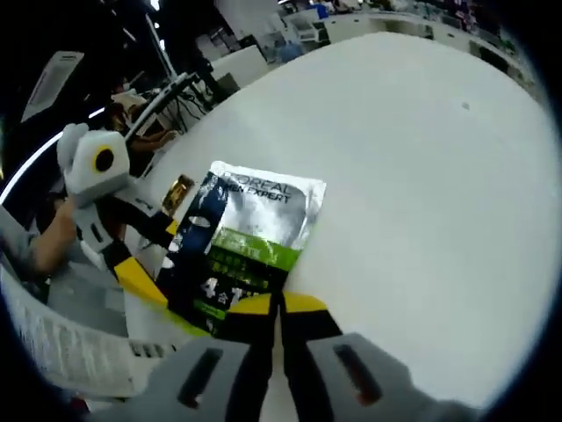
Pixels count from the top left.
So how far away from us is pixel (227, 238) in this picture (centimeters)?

approximately 14.6 cm

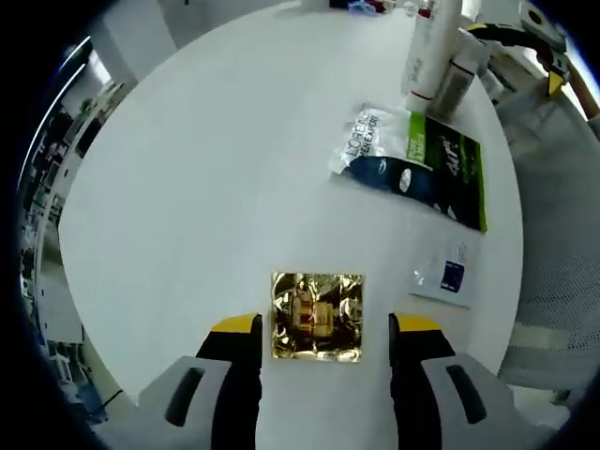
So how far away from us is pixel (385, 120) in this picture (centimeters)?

approximately 17.7 cm

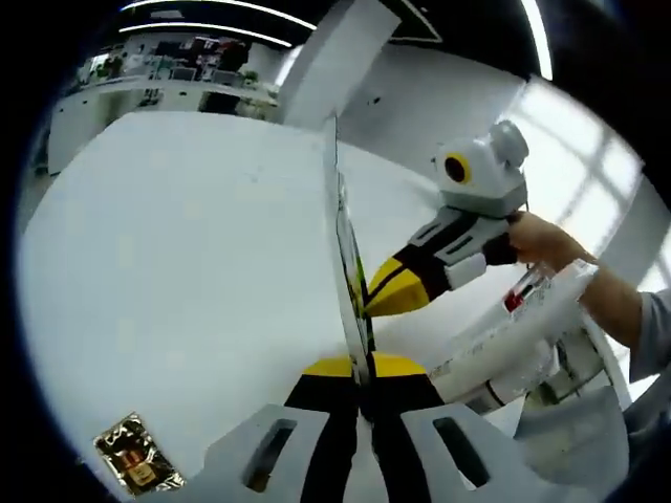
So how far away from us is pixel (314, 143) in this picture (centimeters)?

approximately 76.5 cm

